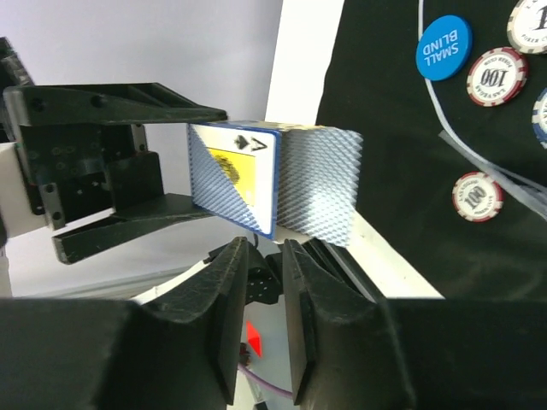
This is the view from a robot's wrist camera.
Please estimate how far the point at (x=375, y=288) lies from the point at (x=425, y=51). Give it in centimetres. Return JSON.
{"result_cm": 25.6}

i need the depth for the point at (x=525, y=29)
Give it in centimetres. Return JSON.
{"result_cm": 20.8}

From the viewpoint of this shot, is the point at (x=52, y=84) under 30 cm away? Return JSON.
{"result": false}

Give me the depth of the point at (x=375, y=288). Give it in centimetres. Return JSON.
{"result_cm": 39.7}

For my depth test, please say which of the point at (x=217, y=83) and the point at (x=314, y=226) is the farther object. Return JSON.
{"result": "point at (x=217, y=83)"}

